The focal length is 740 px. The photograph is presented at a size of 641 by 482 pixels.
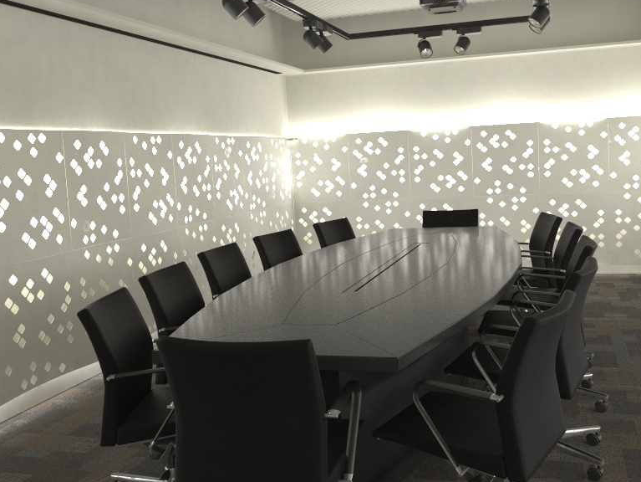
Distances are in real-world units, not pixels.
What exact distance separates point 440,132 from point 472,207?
770 millimetres

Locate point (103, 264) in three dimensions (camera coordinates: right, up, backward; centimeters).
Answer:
(-127, -13, -436)

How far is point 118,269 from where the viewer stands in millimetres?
4498

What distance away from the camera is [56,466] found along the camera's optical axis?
9.99 feet

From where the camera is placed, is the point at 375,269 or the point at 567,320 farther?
the point at 375,269

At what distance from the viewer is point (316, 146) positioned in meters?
7.45

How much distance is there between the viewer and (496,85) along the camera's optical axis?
6846 millimetres

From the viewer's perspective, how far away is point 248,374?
183cm

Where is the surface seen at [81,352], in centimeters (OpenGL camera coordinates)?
(-132, -62, -413)

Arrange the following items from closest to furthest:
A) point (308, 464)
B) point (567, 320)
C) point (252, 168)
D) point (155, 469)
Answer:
point (308, 464) → point (567, 320) → point (155, 469) → point (252, 168)

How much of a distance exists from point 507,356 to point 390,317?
0.57 m

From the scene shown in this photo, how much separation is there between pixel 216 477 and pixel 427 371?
123 cm

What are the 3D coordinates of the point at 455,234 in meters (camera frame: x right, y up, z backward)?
(0.87, 0.04, -4.73)

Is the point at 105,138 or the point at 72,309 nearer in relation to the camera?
the point at 72,309

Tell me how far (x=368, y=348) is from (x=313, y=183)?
5.36 m

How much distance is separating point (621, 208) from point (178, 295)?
4684 mm

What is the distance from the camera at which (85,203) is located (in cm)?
428

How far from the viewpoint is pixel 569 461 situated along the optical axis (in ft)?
9.18

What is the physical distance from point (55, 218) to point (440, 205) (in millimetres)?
3972

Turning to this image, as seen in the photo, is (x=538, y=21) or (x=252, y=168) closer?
(x=538, y=21)

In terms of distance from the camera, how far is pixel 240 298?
293 cm

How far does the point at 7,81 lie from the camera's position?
145 inches

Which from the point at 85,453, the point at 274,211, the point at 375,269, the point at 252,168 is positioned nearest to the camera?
the point at 85,453
